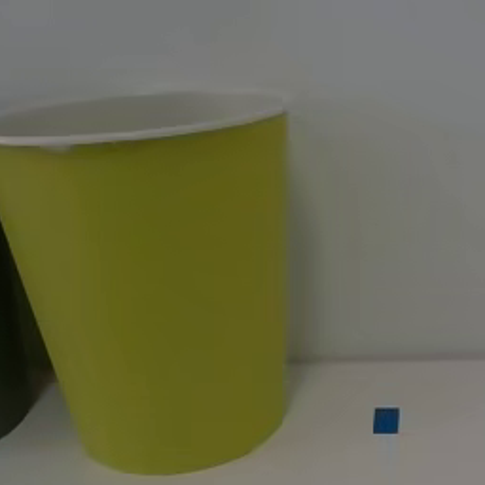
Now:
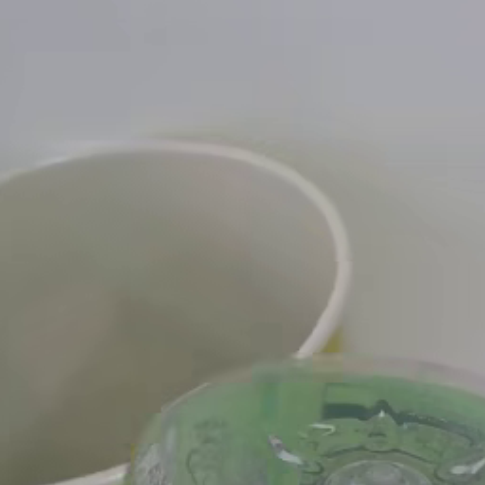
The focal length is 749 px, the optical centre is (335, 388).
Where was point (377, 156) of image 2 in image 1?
[344, 114]
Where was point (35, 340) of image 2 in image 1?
hidden
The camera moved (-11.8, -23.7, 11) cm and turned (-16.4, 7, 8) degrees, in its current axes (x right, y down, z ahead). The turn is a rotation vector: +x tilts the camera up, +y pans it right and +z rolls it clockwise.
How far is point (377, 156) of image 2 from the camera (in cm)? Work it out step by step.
Match in image 1: (344, 114)
Lens distortion: small
Corrected for the turn = (344, 114) rotated by (16.4, -7, -8) degrees = (183, -161)
Parallax in y = -161 - 156 = -317 px
Pixels from centre = -161 - 388 = -549 px
Depth = (focal length * move down - pixels from centre * move ahead) / parallax = (749 * (-23.7) - (-549) * 11) / (-317) = (-17751.3 - (-6039)) / (-317) = -11712.3 / (-317) = 36.9 cm
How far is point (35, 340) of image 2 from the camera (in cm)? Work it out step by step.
Match in image 1: hidden, so can't triangulate
Depth by eye ~ 38.1 cm
